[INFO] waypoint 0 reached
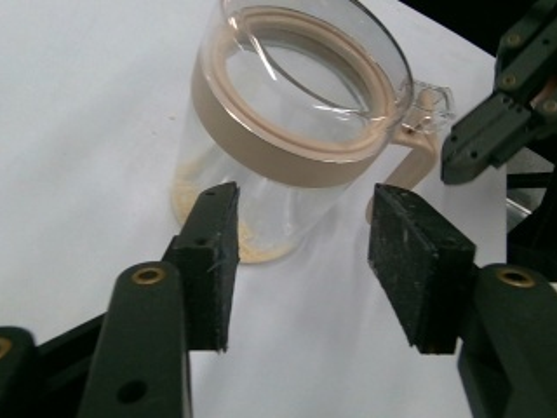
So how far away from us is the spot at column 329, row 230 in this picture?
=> 22.4 centimeters.
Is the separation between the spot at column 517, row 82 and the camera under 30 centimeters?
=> Yep.
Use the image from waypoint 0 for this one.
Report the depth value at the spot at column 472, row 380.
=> 7.0 centimeters.
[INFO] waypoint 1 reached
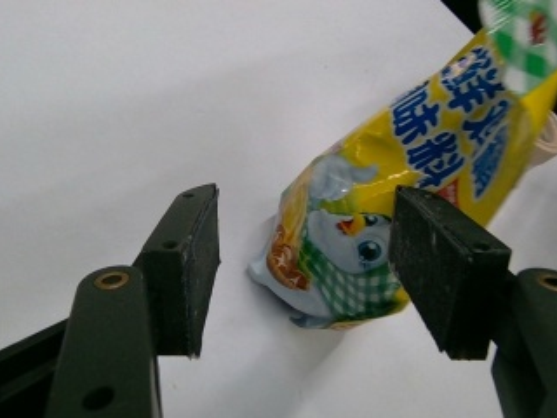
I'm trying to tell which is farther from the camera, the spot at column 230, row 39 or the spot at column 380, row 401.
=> The spot at column 230, row 39.
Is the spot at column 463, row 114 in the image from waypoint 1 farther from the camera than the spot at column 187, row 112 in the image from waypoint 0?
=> Nope.
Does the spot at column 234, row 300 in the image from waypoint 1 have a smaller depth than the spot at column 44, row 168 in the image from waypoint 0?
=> Nope.
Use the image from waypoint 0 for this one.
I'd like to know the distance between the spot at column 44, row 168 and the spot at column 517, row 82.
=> 22.6 centimeters.
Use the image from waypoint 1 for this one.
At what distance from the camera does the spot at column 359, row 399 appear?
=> 22.0 centimeters.
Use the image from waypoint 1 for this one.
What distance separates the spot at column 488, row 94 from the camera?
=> 14.8 centimeters.
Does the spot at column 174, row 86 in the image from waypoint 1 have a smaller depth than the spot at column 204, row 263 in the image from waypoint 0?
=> Nope.
